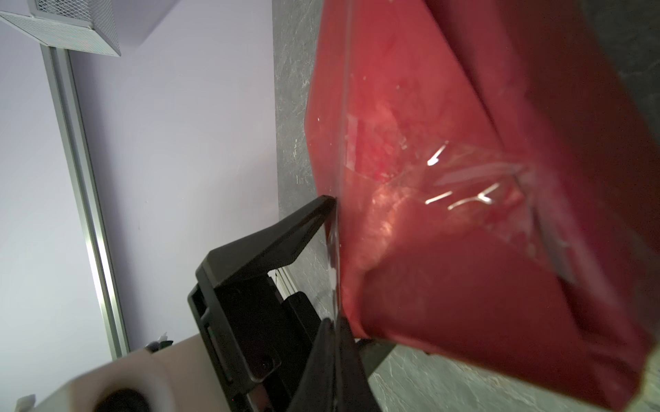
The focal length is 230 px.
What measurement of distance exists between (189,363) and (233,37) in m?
0.610

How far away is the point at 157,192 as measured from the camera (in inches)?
21.02

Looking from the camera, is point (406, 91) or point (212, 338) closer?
point (406, 91)

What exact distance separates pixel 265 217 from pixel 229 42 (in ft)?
1.323

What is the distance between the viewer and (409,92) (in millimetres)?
62

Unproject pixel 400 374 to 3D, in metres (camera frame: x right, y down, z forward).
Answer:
(0.064, 0.157, 0.221)

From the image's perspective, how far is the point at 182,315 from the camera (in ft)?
2.021

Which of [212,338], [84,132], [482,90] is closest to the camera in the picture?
[482,90]

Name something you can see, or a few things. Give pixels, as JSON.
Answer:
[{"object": "clear tape strip", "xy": [337, 250]}]

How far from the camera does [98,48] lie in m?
0.404

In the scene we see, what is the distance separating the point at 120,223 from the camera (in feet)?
1.700

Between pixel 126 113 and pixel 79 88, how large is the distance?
0.076m

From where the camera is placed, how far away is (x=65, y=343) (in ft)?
1.680

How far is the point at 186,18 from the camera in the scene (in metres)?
0.489

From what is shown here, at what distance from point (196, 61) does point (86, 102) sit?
8.63 inches

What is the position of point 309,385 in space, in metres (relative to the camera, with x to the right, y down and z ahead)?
(-0.006, 0.047, 0.062)

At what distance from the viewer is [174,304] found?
23.70 inches

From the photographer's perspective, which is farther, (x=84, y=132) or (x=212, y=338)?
(x=84, y=132)
